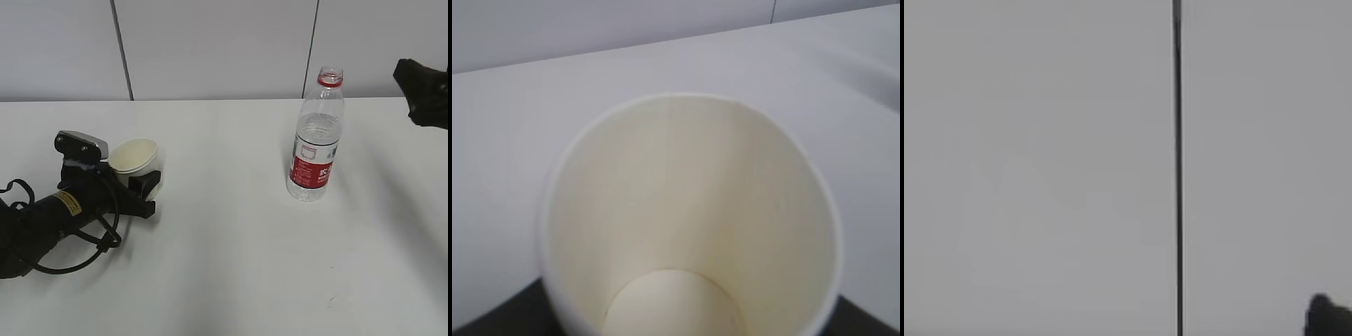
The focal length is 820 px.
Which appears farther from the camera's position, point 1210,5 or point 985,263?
point 985,263

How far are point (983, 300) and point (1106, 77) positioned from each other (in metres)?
0.182

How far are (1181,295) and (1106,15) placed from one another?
18.5 cm

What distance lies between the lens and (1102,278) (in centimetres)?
52.9

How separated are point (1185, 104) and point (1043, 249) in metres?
0.135

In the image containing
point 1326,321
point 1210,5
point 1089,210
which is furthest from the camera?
point 1089,210

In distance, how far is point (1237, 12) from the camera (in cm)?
44.8

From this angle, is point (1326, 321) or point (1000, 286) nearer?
point (1326, 321)

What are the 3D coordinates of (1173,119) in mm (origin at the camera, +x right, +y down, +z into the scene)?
(26, -28, 477)

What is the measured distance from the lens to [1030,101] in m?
0.485

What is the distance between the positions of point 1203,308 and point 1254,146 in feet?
0.380

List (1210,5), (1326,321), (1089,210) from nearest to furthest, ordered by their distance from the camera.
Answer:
(1326,321)
(1210,5)
(1089,210)

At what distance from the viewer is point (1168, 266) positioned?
51.8 centimetres

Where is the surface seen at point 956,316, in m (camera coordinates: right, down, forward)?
(-0.118, 0.102, 0.560)

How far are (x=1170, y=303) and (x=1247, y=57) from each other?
16.8 cm

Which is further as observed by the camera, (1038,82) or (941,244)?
(941,244)

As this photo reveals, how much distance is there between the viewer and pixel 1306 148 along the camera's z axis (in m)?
0.475

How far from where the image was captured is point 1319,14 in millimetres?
443

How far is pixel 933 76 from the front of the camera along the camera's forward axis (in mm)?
488

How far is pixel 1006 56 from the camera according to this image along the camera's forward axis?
18.74 inches

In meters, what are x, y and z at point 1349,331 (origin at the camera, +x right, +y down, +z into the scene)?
(0.028, 0.021, 0.106)

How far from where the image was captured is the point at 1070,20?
461 millimetres

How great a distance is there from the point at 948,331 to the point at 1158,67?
0.798 ft
